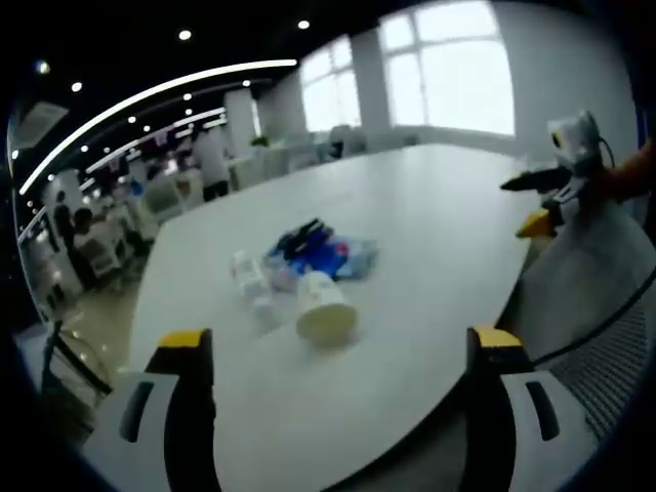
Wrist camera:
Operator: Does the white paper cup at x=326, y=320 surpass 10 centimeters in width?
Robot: no
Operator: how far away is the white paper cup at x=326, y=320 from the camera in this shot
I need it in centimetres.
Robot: 24.3
